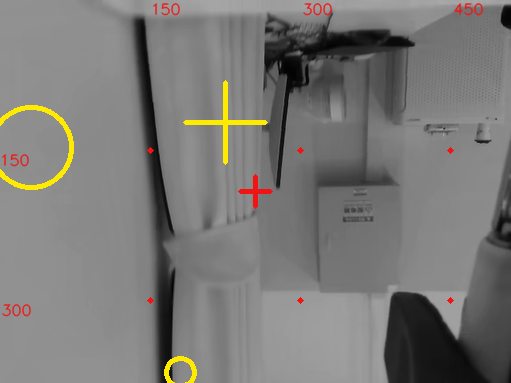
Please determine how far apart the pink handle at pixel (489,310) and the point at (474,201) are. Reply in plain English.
Roughly 3.04 m.
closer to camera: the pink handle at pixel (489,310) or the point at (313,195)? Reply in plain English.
The pink handle at pixel (489,310) is nearer the lens.
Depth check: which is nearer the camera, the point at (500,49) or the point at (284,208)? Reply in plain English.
Pretty sure it's the point at (500,49).
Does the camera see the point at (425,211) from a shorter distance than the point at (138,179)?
No.
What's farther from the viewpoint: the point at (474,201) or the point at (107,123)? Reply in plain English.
The point at (474,201), by depth.
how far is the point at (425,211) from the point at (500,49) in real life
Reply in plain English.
My estimate is 0.97 m.
